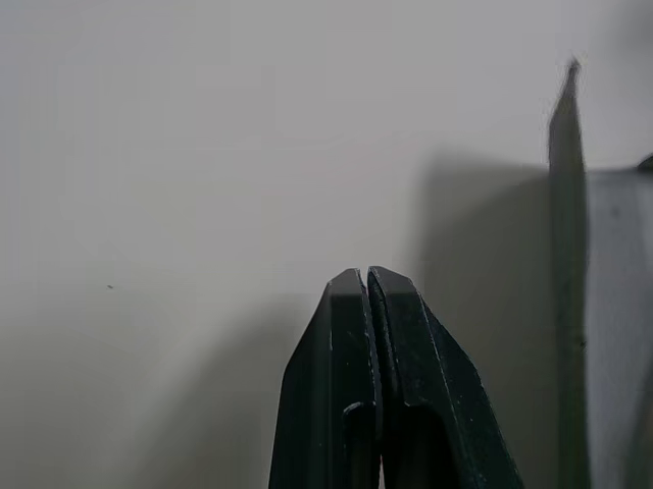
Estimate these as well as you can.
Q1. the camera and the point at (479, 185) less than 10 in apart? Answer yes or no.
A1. Yes

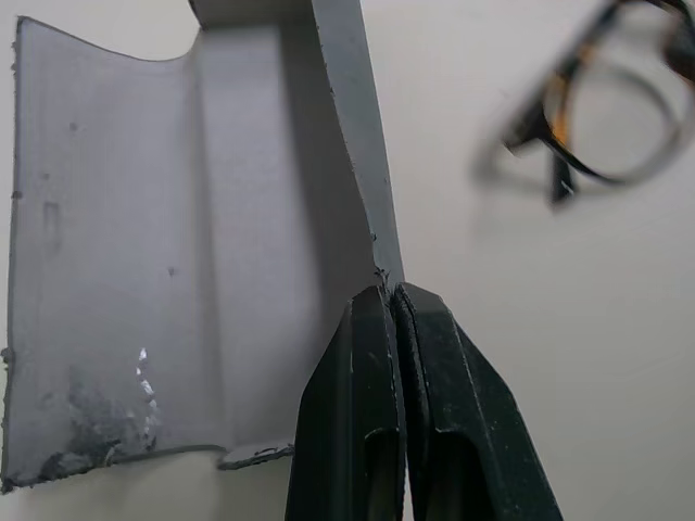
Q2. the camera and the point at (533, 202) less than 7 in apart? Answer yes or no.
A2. Yes

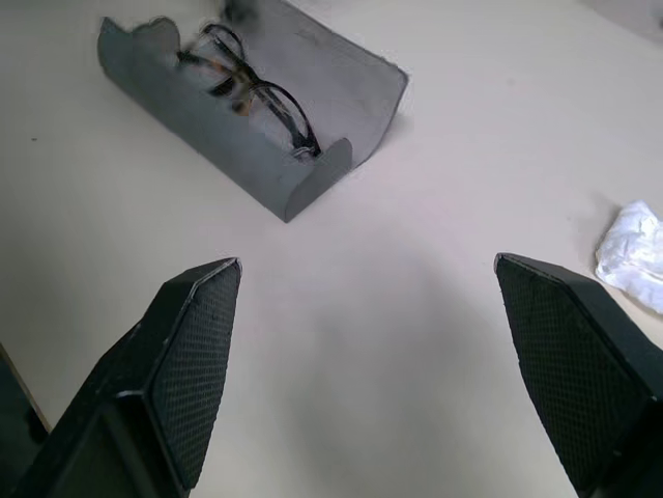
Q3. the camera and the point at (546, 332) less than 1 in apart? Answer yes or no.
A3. No

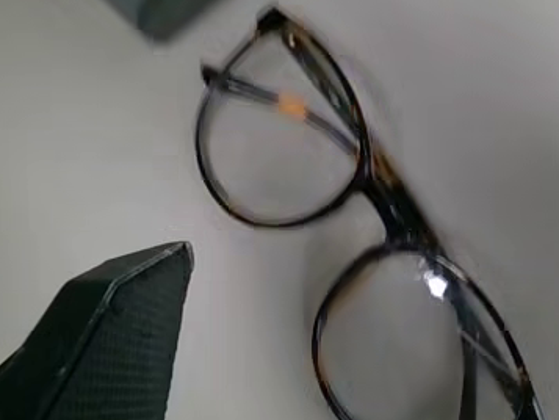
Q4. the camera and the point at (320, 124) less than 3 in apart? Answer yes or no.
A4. No

